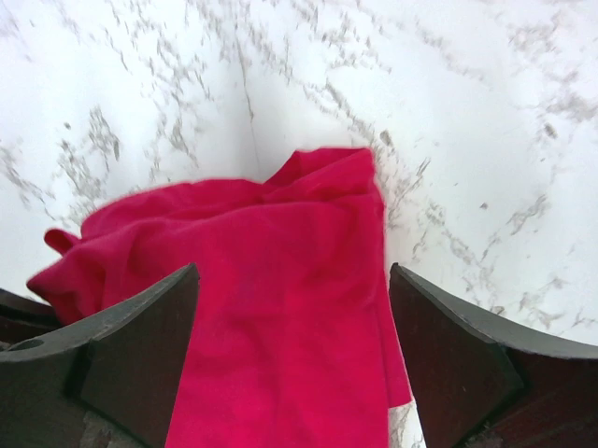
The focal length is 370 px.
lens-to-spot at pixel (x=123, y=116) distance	0.351 m
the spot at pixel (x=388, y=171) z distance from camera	0.304 m
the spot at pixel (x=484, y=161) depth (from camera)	0.293 m
